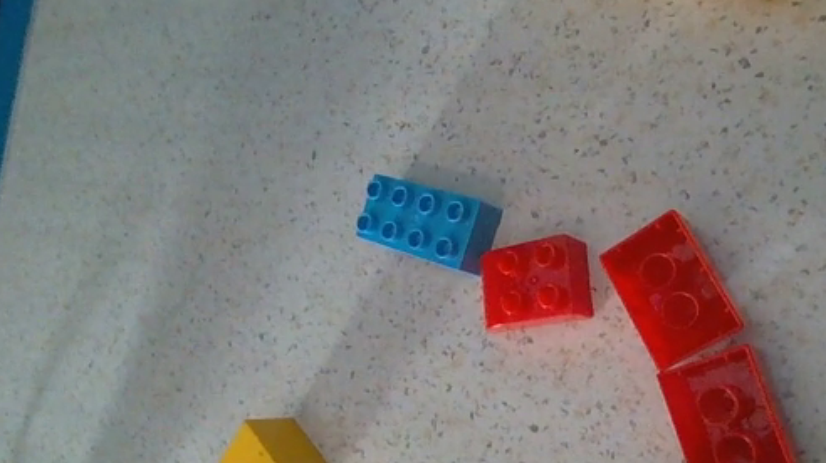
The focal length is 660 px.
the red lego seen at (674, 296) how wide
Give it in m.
0.03 m

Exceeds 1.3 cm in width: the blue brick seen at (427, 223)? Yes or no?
yes

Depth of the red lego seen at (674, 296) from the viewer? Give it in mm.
225 mm

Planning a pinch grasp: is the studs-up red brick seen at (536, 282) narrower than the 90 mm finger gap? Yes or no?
yes

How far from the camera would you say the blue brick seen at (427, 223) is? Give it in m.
0.29 m

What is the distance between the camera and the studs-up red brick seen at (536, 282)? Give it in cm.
26 cm

